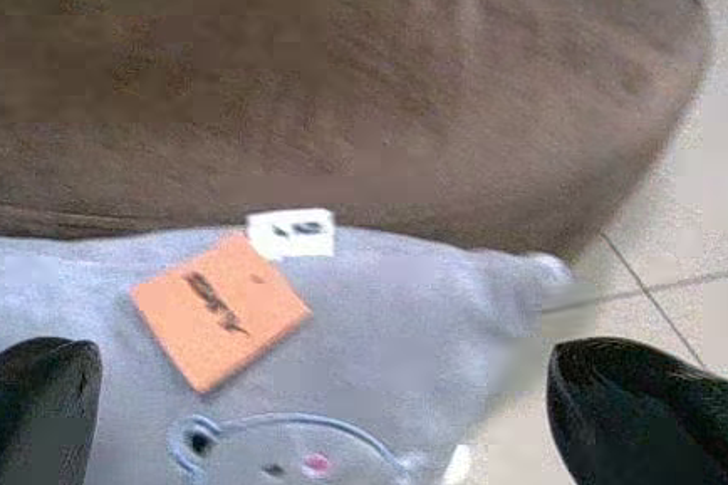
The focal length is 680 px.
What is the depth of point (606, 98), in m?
0.36
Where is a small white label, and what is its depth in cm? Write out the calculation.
Pixel: (286, 234)
Edges: (249, 238), (334, 230)
Size in the image = √((334 − 249)² + (238 − 230)²) = 85 px
Physical size ≈ 3.2 cm
Distance = focal length × physical size / size in the image = 680 × 3.2 / 85 = 25.6 cm
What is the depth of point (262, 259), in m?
0.24
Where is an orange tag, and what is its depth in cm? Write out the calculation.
Pixel: (223, 306)
Edges: (161, 346), (275, 268)
Size in the image = √((275 − 161)² + (346 − 268)²) = 138 px
Physical size ≈ 4.7 cm
Distance = focal length × physical size / size in the image = 680 × 4.7 / 138 = 23.2 cm
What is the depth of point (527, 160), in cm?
33.6
